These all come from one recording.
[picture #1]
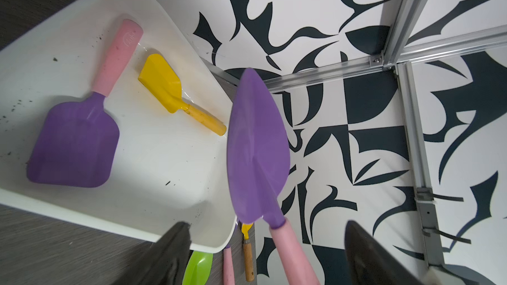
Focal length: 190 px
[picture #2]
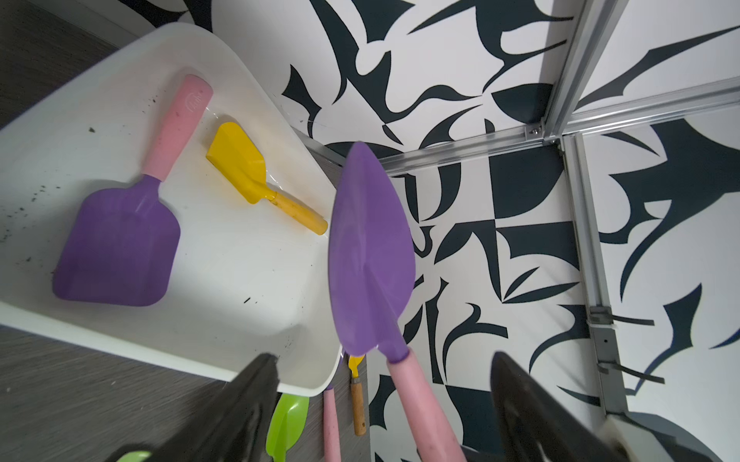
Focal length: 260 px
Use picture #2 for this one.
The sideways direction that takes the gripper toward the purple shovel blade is left.
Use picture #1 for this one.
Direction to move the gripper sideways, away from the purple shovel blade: right.
